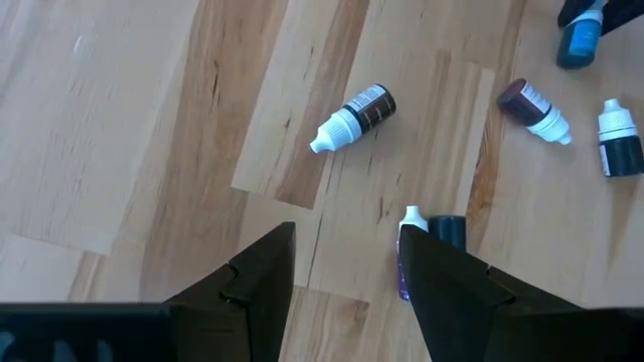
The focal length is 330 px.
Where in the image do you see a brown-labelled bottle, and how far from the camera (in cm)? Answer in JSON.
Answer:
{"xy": [352, 116], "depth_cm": 16.5}

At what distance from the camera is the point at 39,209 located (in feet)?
0.494

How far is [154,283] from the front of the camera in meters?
0.157

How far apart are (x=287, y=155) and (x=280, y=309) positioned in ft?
0.336

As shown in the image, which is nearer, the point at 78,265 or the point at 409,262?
the point at 409,262

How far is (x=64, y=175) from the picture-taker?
6.04 inches

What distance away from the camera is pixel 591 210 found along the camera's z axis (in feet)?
0.674

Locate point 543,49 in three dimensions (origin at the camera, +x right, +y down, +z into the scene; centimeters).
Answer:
(14.2, -8.7, 20.9)

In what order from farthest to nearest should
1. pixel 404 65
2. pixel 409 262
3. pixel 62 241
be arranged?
1. pixel 404 65
2. pixel 62 241
3. pixel 409 262

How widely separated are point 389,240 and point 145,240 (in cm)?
12.5

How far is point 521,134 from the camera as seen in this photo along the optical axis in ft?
0.659

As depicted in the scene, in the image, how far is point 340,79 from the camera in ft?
0.598

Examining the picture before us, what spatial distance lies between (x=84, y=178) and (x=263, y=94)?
3.79 inches

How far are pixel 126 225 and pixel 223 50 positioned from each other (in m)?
0.101

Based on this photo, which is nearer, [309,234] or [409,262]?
[409,262]

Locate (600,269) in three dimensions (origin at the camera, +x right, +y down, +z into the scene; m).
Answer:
(0.174, 0.054, 0.203)

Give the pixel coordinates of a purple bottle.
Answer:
[401, 276]

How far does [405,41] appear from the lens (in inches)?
7.53

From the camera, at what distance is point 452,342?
0.075m
